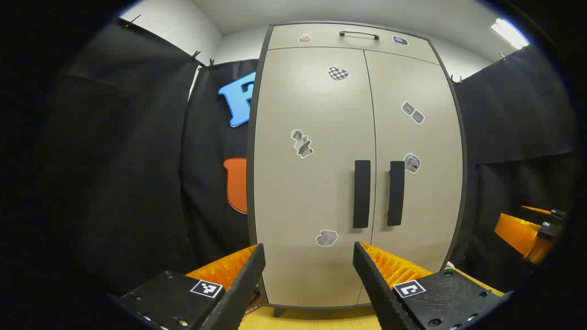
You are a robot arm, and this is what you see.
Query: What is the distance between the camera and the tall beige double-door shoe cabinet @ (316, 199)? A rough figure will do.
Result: ~34cm.
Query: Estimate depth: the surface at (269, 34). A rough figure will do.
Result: ~38cm.
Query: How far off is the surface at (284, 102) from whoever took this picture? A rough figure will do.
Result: ~36cm.
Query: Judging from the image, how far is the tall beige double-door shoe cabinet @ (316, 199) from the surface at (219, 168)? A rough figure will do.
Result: ~67cm.
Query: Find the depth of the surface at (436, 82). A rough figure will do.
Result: ~33cm.
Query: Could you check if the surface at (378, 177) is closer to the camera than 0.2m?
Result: No.
